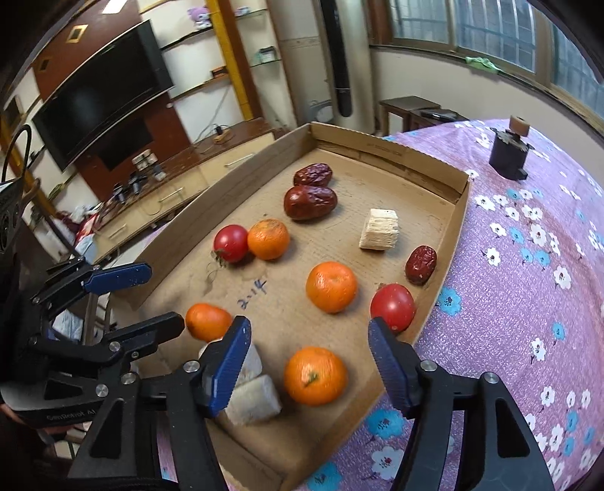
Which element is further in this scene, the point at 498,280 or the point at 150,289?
the point at 150,289

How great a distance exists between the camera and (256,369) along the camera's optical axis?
0.13m

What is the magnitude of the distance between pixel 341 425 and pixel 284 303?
94 mm

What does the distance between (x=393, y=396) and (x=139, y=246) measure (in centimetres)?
198.8

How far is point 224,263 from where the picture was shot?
0.20 metres

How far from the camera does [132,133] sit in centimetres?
125.4

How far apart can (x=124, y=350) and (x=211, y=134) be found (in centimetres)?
206.5

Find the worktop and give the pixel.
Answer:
[536,287]

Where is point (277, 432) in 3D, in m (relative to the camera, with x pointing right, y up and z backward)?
(-0.020, -0.111, -0.119)

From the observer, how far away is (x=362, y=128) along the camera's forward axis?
170.0 centimetres

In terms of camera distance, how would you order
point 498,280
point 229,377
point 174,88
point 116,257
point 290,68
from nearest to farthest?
1. point 229,377
2. point 498,280
3. point 174,88
4. point 290,68
5. point 116,257

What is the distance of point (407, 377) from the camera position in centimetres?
6.7

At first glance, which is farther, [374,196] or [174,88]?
[174,88]

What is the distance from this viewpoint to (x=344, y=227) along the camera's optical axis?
0.666ft

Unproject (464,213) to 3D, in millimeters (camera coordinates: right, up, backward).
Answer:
(128, 39, -157)

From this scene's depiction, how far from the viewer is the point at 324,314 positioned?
161 mm

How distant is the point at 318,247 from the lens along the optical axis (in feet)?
0.63

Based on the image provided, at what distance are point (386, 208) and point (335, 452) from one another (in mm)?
202
